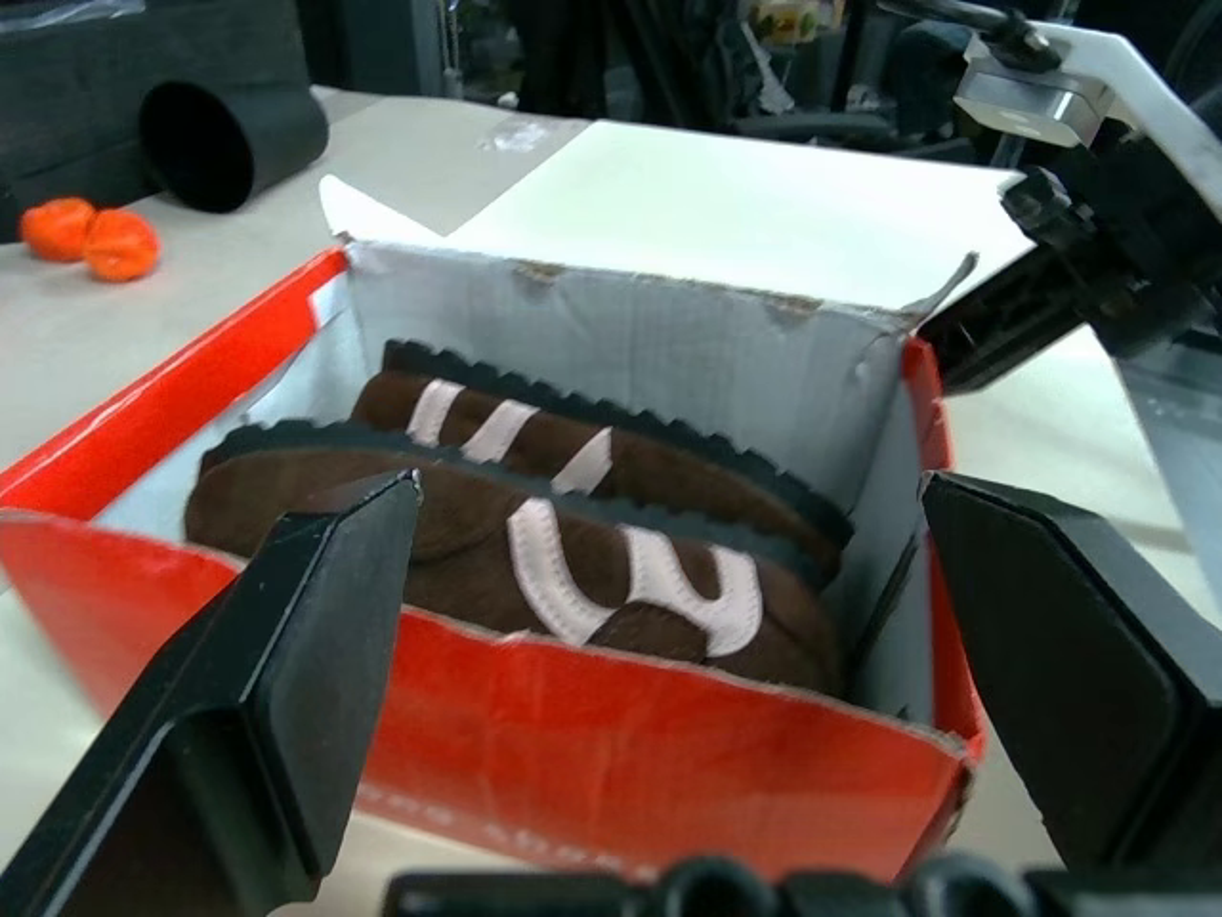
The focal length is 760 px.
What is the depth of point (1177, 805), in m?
0.061
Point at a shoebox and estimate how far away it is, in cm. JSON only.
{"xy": [537, 749], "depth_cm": 14.6}
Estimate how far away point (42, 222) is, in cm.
43.6
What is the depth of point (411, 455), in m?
0.192
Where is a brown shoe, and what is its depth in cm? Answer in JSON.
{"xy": [617, 463], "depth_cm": 21.8}
